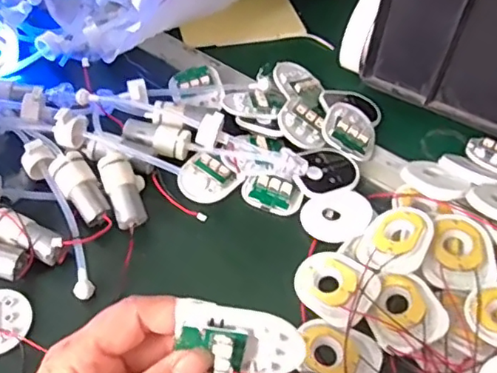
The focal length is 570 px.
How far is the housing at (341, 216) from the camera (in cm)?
46.1
